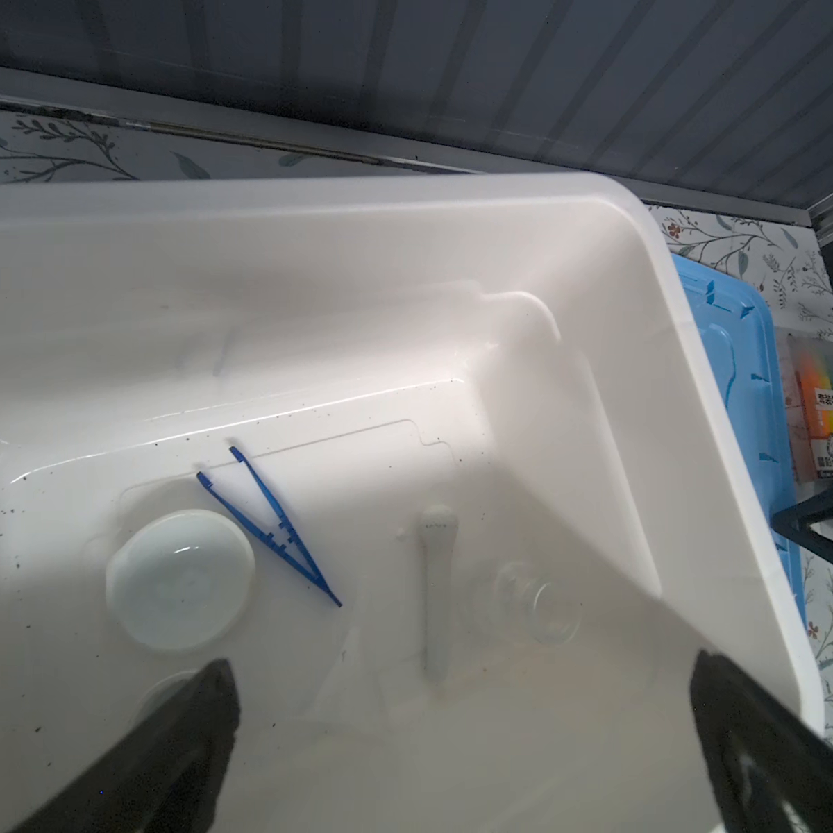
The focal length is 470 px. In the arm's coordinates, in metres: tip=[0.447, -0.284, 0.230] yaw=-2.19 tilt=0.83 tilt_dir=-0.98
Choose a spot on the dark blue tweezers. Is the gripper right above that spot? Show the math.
Dark blue tweezers: pixel (320, 581)
Going straight down, the gripper lands at: (333, 611)
Gap right in the image ≈ -0.010 m
Gap up in the image ≈ 0.016 m
Image right, in the arm's axes = (cos(yaw), sin(yaw)) = (cos(-2.19), sin(-2.19)) = (-0.580, -0.814)
Image up, in the arm's axes = (-sin(yaw), cos(yaw)) = (0.814, -0.580)
Move = gap right × image right + gap up × image up = -0.010 × (-0.580, -0.814) + 0.016 × (0.814, -0.580) = (0.019, -0.001) m
New position = tip + move = (0.447, -0.284) + (0.019, -0.001) = (0.466, -0.285) m
Length of the move = √(0.019² + (-0.001)²) = 0.019 m
Lined up (within 0.02 m)? 0.019 < 0.02, so yes
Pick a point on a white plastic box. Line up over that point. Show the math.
White plastic box: pixel (304, 195)
Going straight down, the gripper lands at: (333, 611)
Gap right in the image ≈ -0.040 m
Gap up in the image ≈ 0.127 m
Image right, in the arm's axes = (cos(yaw), sin(yaw)) = (cos(-2.19), sin(-2.19)) = (-0.580, -0.814)
Image up, in the arm's axes = (-sin(yaw), cos(yaw)) = (0.814, -0.580)
Move = gap right × image right + gap up × image up = -0.040 × (-0.580, -0.814) + 0.127 × (0.814, -0.580) = (0.127, -0.041) m
New position = tip + move = (0.447, -0.284) + (0.127, -0.041) = (0.574, -0.325) m
Length of the move = √(0.127² + (-0.041)²) = 0.133 m
Lined up already (within 0.02 m)? 0.133 ≥ 0.02, so no
